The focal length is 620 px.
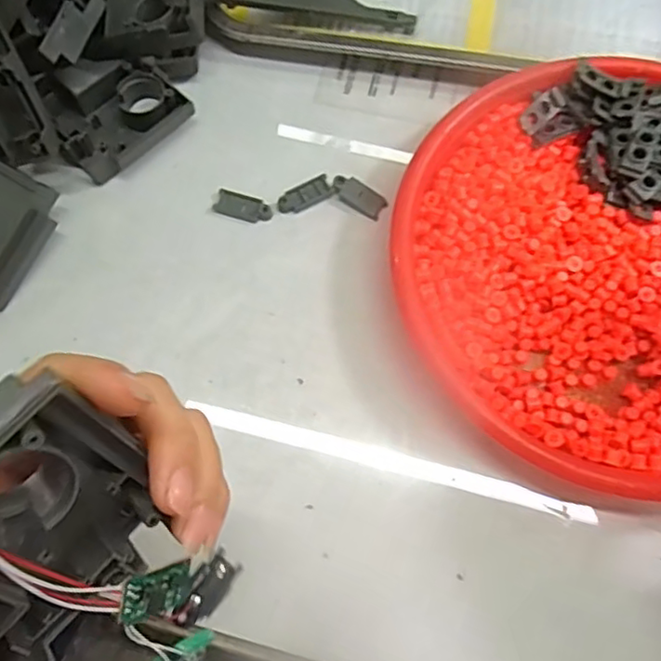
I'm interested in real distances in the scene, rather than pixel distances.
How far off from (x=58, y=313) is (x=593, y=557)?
327 millimetres

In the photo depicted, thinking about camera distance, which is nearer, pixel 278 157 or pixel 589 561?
pixel 589 561

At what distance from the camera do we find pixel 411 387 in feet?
1.139

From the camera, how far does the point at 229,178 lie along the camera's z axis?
38.4 centimetres

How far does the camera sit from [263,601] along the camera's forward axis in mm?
307

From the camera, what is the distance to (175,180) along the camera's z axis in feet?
1.267

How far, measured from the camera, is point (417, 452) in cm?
33.7

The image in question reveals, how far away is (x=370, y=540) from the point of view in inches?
12.56

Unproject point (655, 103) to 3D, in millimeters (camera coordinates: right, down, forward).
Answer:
(191, -133, 376)

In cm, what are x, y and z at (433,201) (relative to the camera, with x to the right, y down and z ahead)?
(5.9, -7.5, 36.2)

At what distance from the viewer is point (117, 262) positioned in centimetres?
37.5

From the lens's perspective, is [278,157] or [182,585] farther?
[278,157]

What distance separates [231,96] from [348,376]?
203 millimetres

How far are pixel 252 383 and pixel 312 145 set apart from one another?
15.6cm

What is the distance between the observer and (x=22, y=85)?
1.077 feet

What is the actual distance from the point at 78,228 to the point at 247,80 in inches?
5.86

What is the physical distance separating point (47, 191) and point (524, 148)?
281 mm

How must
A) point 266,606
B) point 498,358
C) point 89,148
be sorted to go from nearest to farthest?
point 266,606 → point 498,358 → point 89,148

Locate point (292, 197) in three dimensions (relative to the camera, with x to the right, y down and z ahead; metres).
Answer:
(-0.024, -0.082, 0.381)

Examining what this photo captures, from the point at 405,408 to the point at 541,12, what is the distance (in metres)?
0.288

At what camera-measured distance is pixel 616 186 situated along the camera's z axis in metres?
0.365

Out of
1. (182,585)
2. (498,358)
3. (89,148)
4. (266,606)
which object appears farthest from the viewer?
(89,148)

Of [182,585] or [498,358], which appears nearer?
[182,585]
